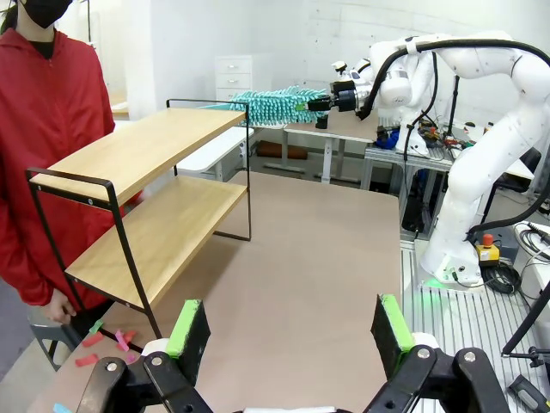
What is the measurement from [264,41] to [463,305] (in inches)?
134.03

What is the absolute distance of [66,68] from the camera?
520 millimetres

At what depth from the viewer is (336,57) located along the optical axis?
123.45 inches

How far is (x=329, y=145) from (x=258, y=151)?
1765 mm

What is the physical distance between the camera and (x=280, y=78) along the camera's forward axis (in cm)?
342.8

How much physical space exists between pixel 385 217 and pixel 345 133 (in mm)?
1119

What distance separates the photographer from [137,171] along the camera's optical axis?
1.239 ft

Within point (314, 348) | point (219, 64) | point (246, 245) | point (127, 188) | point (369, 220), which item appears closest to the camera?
point (127, 188)

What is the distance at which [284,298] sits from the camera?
65.4 centimetres

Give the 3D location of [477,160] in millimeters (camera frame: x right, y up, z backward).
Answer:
(494, 131, -669)

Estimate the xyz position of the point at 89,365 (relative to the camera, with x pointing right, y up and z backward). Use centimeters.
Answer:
(-36.2, -28.9, -46.5)

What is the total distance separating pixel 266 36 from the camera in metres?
3.20

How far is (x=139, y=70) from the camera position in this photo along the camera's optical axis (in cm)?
177.1

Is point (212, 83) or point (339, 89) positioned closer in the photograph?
point (339, 89)

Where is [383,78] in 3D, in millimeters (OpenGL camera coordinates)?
(284, 368, -775)

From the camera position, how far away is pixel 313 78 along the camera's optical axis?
3.33 meters

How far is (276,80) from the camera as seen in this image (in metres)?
3.46

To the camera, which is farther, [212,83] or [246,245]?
[212,83]

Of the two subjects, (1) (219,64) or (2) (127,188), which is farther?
(1) (219,64)

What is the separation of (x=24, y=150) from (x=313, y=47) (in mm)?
3302

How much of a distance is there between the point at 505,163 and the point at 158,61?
1981 millimetres

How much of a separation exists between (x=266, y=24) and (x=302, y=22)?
16.09 inches

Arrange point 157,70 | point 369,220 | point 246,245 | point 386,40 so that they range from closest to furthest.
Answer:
point 246,245, point 369,220, point 157,70, point 386,40
